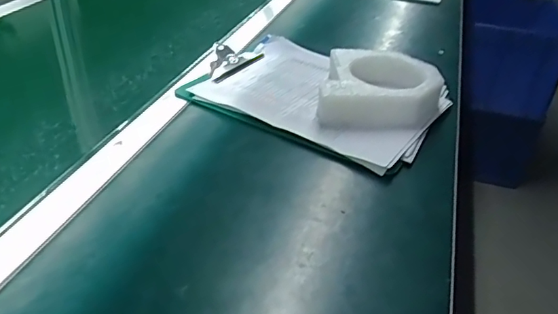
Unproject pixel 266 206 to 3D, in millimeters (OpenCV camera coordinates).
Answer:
(-13, 50, 490)

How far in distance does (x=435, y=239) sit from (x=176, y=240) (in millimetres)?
245

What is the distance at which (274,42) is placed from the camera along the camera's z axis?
0.793 meters

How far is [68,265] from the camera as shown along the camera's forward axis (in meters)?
0.416

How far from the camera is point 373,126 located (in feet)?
1.938

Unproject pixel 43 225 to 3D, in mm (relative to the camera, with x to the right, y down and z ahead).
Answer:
(-218, 64, 450)

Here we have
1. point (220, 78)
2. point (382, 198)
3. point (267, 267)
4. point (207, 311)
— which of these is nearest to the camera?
point (207, 311)

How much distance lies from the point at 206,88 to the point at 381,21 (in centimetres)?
49.9

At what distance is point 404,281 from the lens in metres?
0.426

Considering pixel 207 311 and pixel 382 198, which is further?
pixel 382 198

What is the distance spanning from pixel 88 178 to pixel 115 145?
0.063 m

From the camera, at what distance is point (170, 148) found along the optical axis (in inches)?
21.98

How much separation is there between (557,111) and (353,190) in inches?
89.47

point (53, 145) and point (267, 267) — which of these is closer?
point (267, 267)

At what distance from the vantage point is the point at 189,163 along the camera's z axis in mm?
537

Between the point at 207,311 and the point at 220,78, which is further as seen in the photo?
the point at 220,78

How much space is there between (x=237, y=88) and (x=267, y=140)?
0.437 ft

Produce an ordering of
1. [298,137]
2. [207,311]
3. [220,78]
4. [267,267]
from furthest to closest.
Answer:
[220,78], [298,137], [267,267], [207,311]

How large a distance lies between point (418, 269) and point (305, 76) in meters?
0.377

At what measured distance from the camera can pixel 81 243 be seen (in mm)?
437

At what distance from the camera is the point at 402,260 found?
447 mm

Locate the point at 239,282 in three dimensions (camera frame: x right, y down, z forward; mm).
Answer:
(-34, 106, 414)

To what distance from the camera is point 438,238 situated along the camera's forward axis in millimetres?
469
